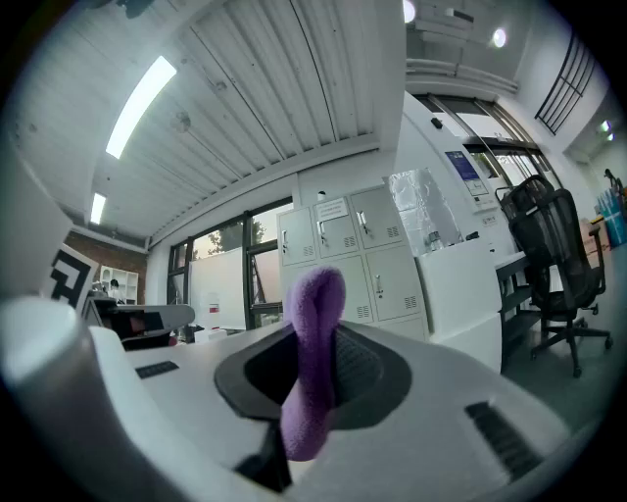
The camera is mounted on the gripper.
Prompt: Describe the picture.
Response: A fisheye view from a gripper shows a soft purple item held in front of the camera, in a bright room with metal lockers, windows and a black office chair.

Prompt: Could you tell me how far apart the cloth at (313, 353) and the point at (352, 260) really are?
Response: About 34.8 in.

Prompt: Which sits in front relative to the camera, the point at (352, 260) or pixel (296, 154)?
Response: The point at (352, 260).

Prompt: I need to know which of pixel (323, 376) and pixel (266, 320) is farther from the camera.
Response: Pixel (266, 320).

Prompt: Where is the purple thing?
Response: It is held in the black jaws of the gripper, in front of the lockers.

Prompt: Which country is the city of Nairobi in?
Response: Kenya

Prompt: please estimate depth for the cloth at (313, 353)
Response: About 3.3 in.

